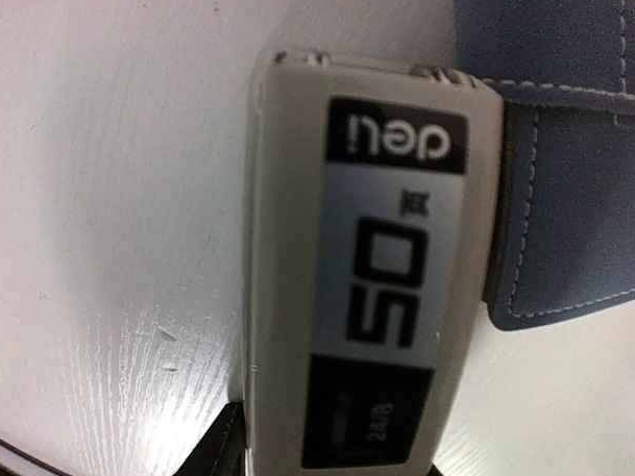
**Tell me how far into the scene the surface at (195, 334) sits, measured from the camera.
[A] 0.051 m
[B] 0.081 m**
[B] 0.081 m

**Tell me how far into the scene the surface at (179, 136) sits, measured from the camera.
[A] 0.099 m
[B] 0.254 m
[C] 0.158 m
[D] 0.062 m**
[D] 0.062 m

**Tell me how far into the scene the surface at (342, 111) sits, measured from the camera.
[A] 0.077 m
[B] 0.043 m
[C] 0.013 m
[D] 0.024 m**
[B] 0.043 m

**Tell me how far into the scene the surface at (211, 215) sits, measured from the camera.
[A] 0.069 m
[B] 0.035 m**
[A] 0.069 m

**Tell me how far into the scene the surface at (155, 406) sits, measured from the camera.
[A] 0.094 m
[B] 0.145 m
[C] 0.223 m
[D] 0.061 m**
[A] 0.094 m

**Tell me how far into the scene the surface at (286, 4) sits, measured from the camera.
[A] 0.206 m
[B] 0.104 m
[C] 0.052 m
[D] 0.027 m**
[C] 0.052 m

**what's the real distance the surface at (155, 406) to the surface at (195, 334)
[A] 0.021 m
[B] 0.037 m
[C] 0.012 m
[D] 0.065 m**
[B] 0.037 m

